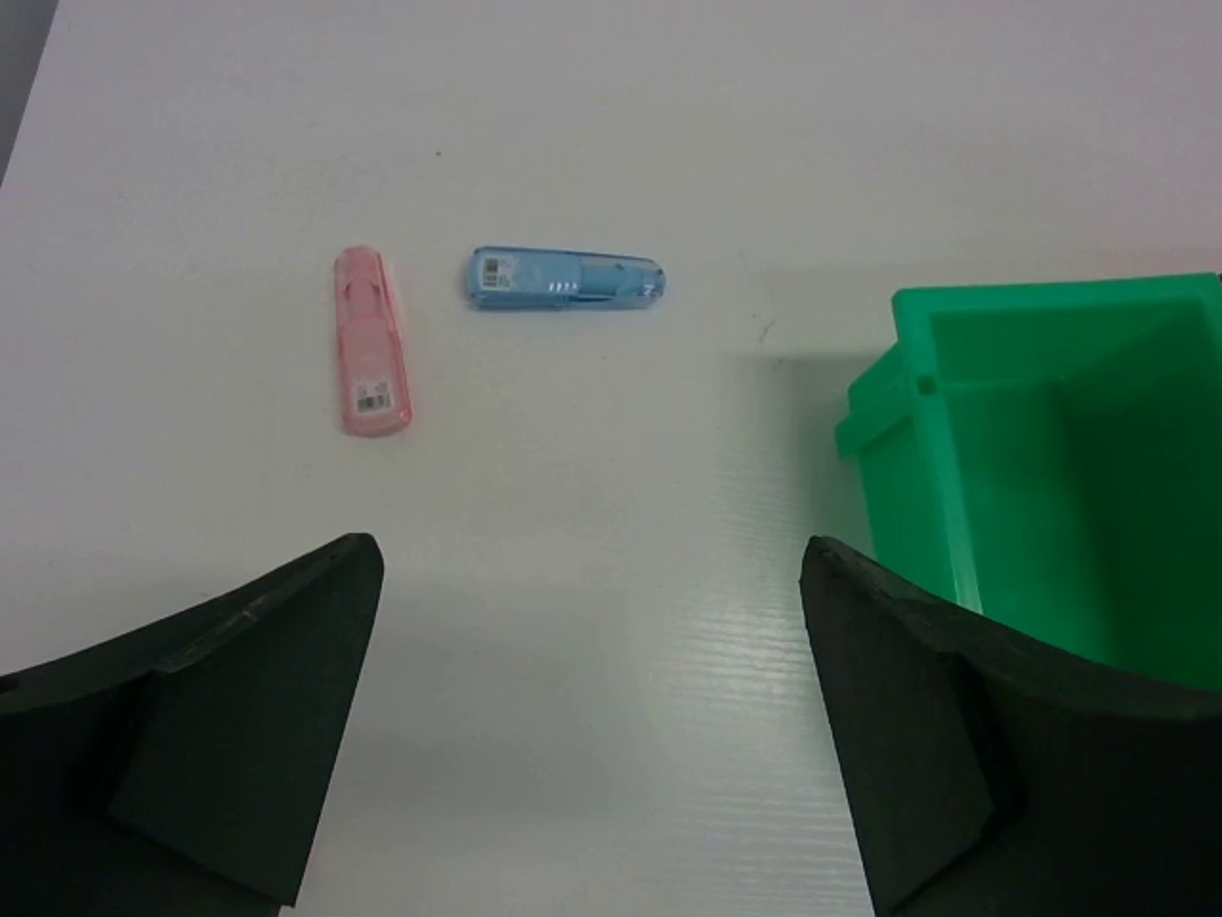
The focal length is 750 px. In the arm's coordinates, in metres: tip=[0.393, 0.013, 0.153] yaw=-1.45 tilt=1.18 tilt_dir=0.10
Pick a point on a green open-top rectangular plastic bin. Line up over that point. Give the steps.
Green open-top rectangular plastic bin: at (1033, 434)
Spot straight below the gripper: (587, 620)
Offset right in the picture ≈ 0.192 m
Offset up in the picture ≈ 0.078 m
Picture right, in the arm's axes = (cos(yaw), sin(yaw)) = (cos(-1.45), sin(-1.45)) = (0.121, -0.993)
Picture up, in the arm's axes = (-sin(yaw), cos(yaw)) = (0.993, 0.121)
Move = offset right × picture right + offset up × picture up = 0.192 × (0.121, -0.993) + 0.078 × (0.993, 0.121) = (0.101, -0.181) m
Goal = tip + move = (0.393, 0.013) + (0.101, -0.181) = (0.494, -0.168) m
Length of the move = √(0.101² + (-0.181)²) = 0.207 m
Already lined up (within 0.02 m)? 0.207 ≥ 0.02, so no
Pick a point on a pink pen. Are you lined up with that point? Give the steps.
Pink pen: at (367, 323)
Spot straight below the gripper: (587, 620)
Offset right in the picture ≈ -0.092 m
Offset up in the picture ≈ 0.120 m
Picture right, in the arm's axes = (cos(yaw), sin(yaw)) = (cos(-1.45), sin(-1.45)) = (0.121, -0.993)
Picture up, in the arm's axes = (-sin(yaw), cos(yaw)) = (0.993, 0.121)
Move = offset right × picture right + offset up × picture up = -0.092 × (0.121, -0.993) + 0.120 × (0.993, 0.121) = (0.108, 0.106) m
Goal = tip + move = (0.393, 0.013) + (0.108, 0.106) = (0.501, 0.119) m
Length of the move = √(0.108² + 0.106²) = 0.151 m
Lined up (within 0.02 m)? 0.151 ≥ 0.02, so no
